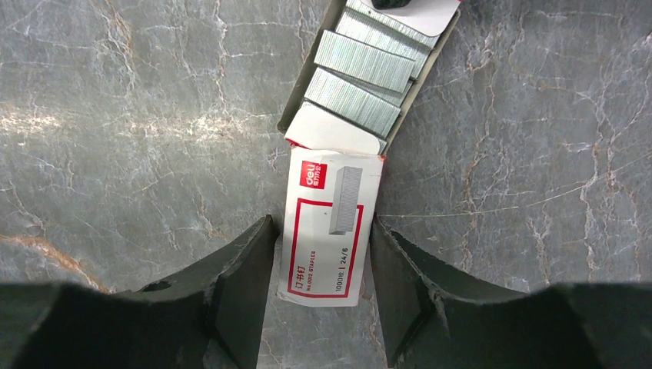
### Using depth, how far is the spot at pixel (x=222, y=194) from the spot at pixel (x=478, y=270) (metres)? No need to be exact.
0.13 m

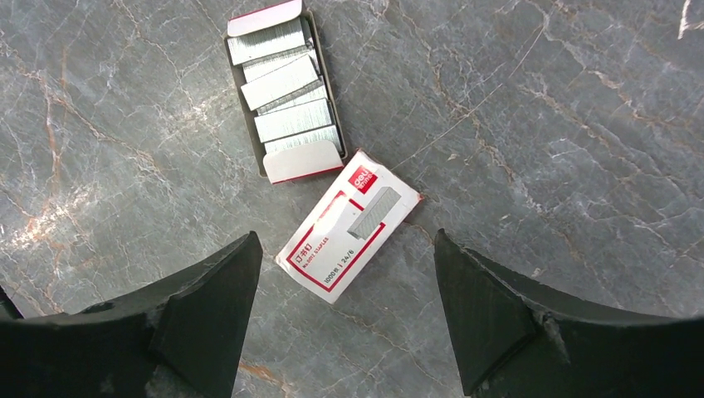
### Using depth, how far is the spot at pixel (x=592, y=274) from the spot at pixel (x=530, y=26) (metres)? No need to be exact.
0.12 m

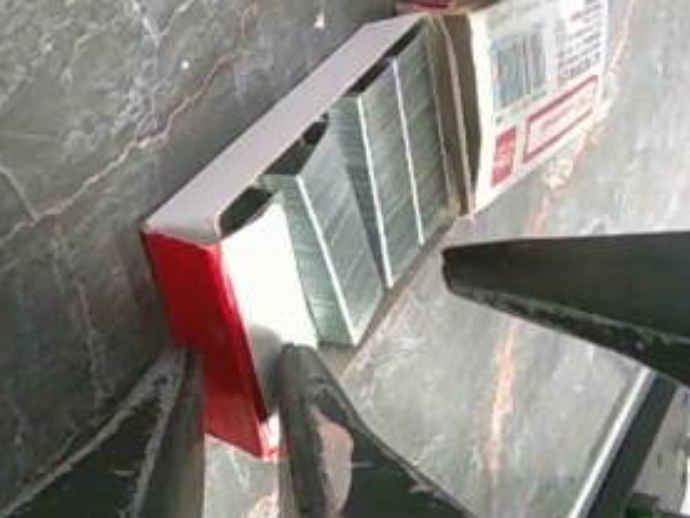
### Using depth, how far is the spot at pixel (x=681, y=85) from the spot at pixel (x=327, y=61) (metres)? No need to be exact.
0.27 m

